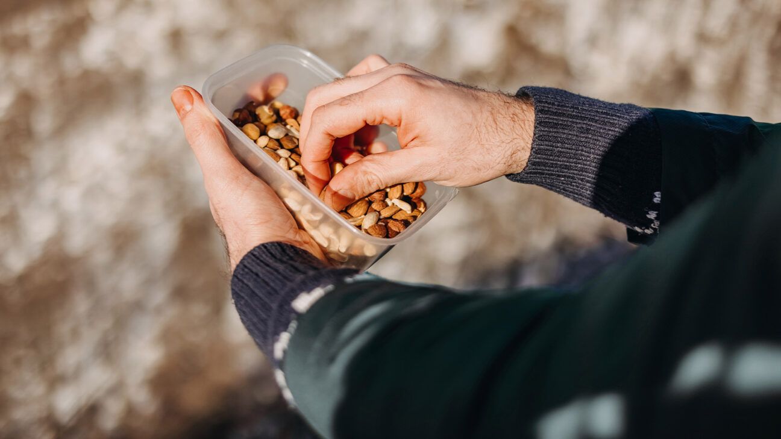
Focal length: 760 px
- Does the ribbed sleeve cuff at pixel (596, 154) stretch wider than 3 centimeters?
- yep
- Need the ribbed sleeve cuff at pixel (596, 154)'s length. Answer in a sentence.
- I'd guess 10.9 centimeters.
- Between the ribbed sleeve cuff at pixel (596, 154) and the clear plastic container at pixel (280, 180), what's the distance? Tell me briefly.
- Looks like 19.6 centimeters.
